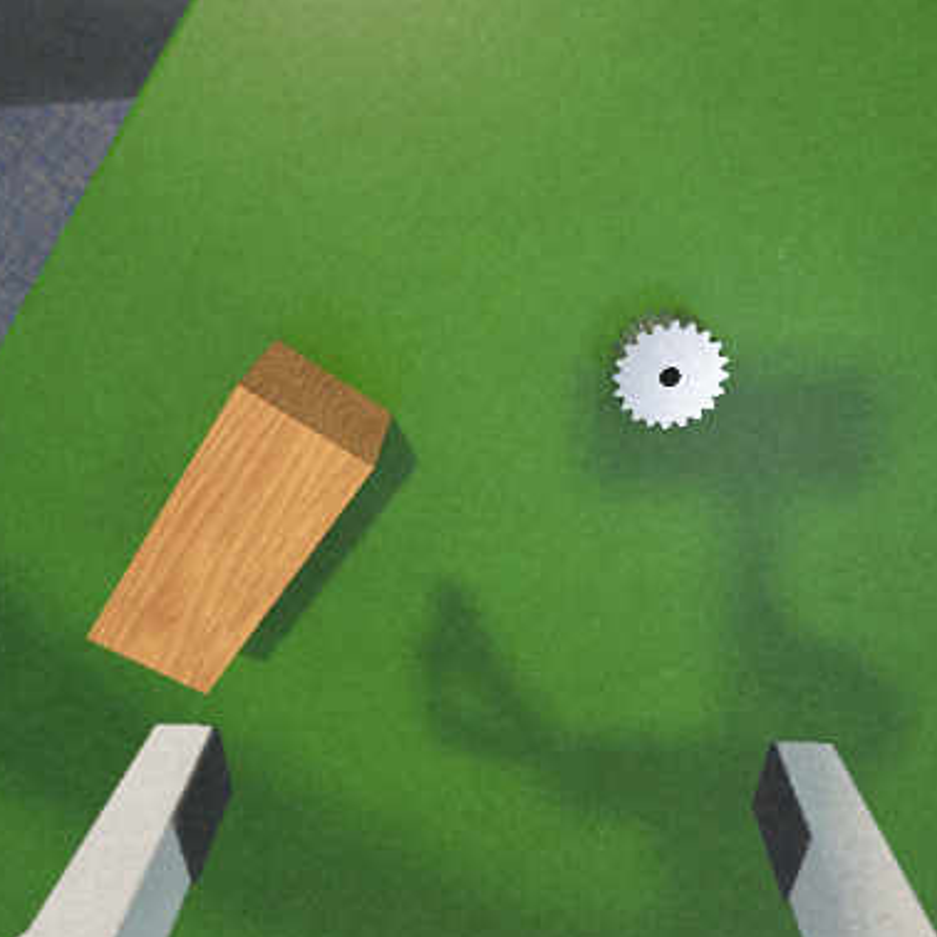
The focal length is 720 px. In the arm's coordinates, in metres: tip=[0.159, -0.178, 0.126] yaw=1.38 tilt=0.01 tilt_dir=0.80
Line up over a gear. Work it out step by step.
Gear: pixel (660, 350)
Spot straight below the gripper: (501, 423)
Error right in the picture ≈ 0.045 m
Error up in the picture ≈ 0.032 m
Picture right, in the arm's axes = (cos(yaw), sin(yaw)) = (cos(1.38), sin(1.38)) = (0.190, 0.982)
Picture up, in the arm's axes = (-sin(yaw), cos(yaw)) = (-0.982, 0.190)
Move = error right × picture right + error up × picture up = 0.045 × (0.190, 0.982) + 0.032 × (-0.982, 0.190) = (-0.023, 0.050) m
Goal = tip + move = (0.159, -0.178) + (-0.023, 0.050) = (0.136, -0.128) m
Distance to move = √((-0.023)² + 0.050²) = 0.055 m
Lined up before the move (within 0.02 m)? 0.055 ≥ 0.02, so no
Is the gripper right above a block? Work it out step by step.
Block: pixel (244, 516)
Spot straight below the gripper: (501, 423)
Error right in the picture ≈ -0.074 m
Error up in the picture ≈ -0.014 m
Picture right, in the arm's axes = (cos(yaw), sin(yaw)) = (cos(1.38), sin(1.38)) = (0.190, 0.982)
Picture up, in the arm's axes = (-sin(yaw), cos(yaw)) = (-0.982, 0.190)
Move = error right × picture right + error up × picture up = -0.074 × (0.190, 0.982) + (-0.014) × (-0.982, 0.190) = (0.000, -0.075) m
Goal = tip + move = (0.159, -0.178) + (0.000, -0.075) = (0.159, -0.253) m
Distance to move = √(0.000² + (-0.075)²) = 0.075 m
Lined up (within 0.02 m)? 0.075 ≥ 0.02, so no
